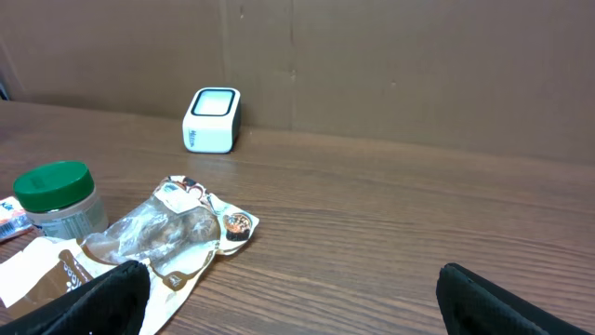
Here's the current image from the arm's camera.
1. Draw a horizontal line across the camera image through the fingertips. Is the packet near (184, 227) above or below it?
Above.
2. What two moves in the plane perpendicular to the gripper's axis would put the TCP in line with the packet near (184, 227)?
Left 12.1 cm, down 12.5 cm.
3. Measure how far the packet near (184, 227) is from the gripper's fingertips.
Around 26.4 cm.
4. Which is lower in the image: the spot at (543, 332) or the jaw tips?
The spot at (543, 332).
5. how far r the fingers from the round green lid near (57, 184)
Around 31.8 cm.
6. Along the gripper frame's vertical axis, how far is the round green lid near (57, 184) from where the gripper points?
Down 7.2 cm.
